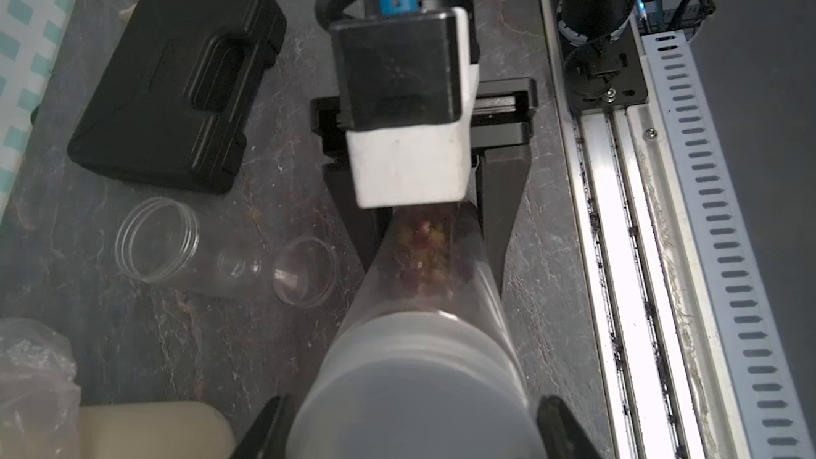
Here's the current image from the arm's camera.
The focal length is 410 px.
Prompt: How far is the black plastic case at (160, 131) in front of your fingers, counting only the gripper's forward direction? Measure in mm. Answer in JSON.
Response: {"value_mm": 354}

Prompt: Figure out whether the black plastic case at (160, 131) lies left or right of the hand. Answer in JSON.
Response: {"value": "left"}

